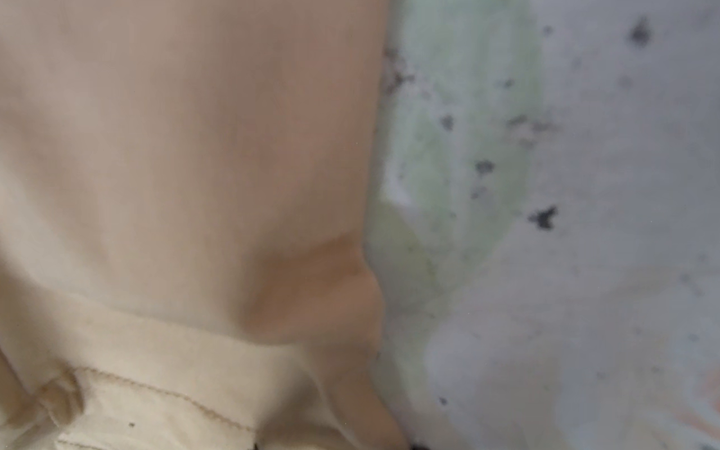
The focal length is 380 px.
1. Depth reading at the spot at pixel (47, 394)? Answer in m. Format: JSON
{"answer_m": 0.101}
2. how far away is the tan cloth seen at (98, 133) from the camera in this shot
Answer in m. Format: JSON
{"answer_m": 0.059}
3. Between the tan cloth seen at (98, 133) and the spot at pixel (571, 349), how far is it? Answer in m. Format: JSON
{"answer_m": 0.088}
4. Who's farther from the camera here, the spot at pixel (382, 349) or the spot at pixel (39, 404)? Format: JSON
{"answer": "spot at pixel (39, 404)"}
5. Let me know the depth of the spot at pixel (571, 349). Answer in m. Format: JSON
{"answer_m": 0.070}
